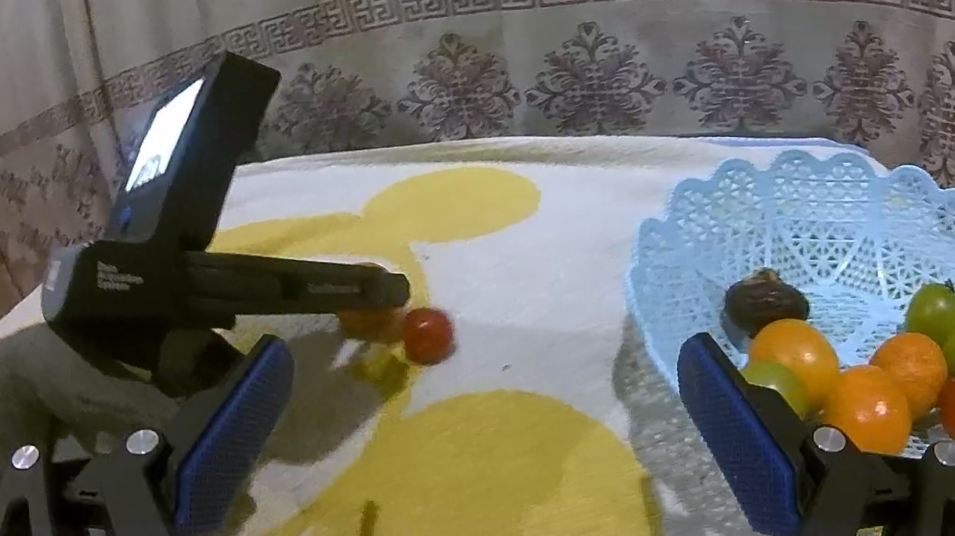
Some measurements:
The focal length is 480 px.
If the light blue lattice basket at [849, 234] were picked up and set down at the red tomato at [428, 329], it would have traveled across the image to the left.
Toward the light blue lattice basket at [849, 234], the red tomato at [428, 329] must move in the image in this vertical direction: up.
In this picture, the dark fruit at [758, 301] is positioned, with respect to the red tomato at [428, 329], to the right.
